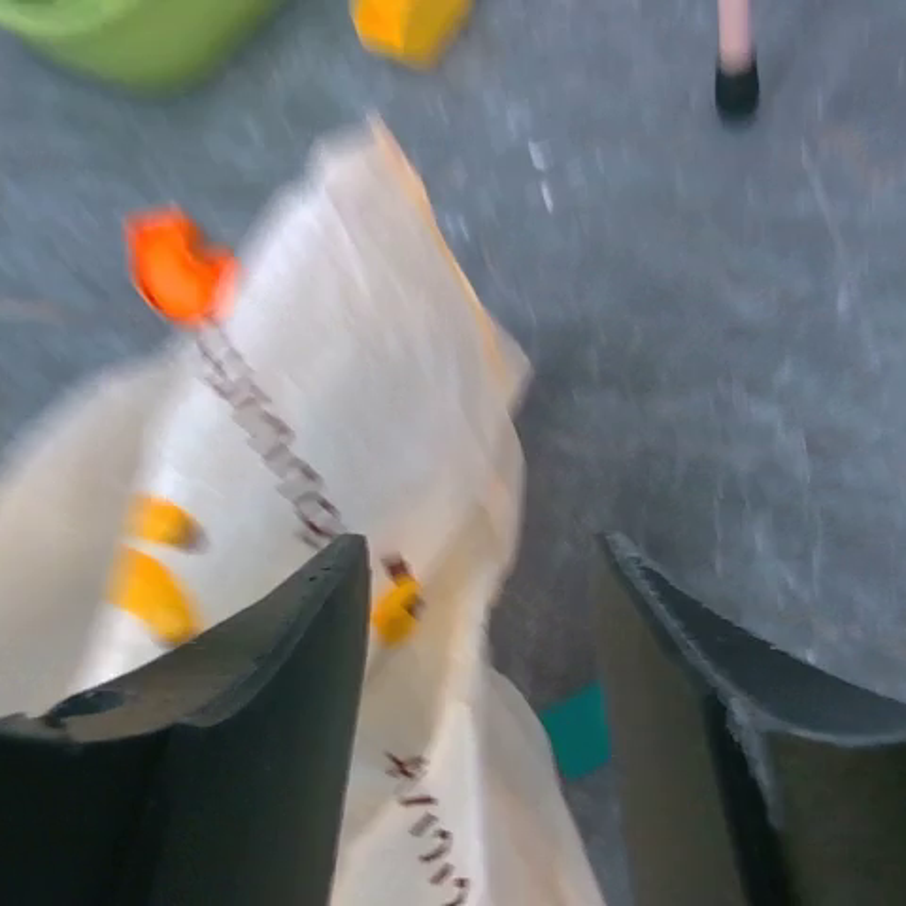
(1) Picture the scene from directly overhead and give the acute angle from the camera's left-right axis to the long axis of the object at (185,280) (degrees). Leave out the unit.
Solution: 45
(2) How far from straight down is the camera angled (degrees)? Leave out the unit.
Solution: 26
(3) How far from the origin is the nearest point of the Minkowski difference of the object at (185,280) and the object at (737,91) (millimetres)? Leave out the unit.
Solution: 245
